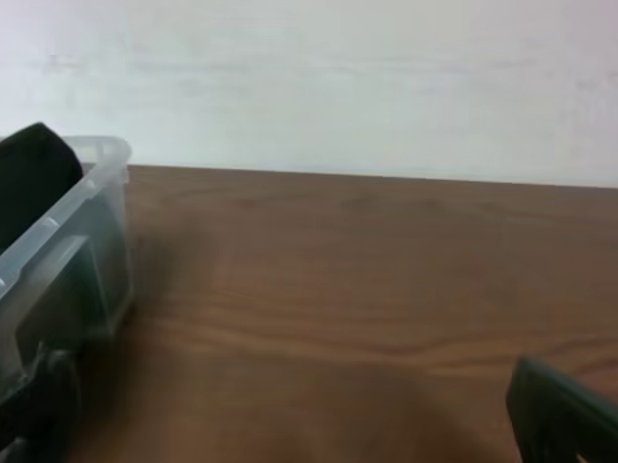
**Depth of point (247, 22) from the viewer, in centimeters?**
The camera is 52 cm from point (247, 22).

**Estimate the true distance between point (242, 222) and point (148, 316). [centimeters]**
The distance is about 17 cm.

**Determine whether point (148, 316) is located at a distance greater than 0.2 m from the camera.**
yes

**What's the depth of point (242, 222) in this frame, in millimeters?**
The depth is 509 mm.

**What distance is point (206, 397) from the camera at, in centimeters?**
30 cm or so.

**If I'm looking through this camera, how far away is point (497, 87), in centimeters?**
The camera is 54 cm from point (497, 87).

